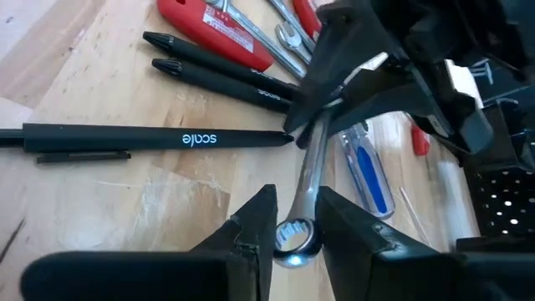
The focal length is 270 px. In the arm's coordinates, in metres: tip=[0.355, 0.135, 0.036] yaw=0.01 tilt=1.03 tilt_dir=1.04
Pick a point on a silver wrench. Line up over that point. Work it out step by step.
Silver wrench: at (311, 179)
Going straight down, the gripper lands at: (297, 197)
Gap right in the picture ~ 0.012 m
Gap up in the picture ~ 0.011 m
Picture right, in the arm's axes = (cos(yaw), sin(yaw)) = (cos(0.01), sin(0.01)) = (1.000, 0.010)
Picture up, in the arm's axes = (-sin(yaw), cos(yaw)) = (-0.010, 1.000)
Move = gap right * picture right + gap up * picture up = 0.012 * (1.000, 0.010) + 0.011 * (-0.010, 1.000) = (0.012, 0.011) m
New position = tip + move = (0.355, 0.135) + (0.012, 0.011) = (0.367, 0.146) m
Length of the move = sqrt(0.012**2 + 0.011**2) = 0.016 m
Lined up before the move (within 0.02 m)? 0.016 < 0.02, so yes
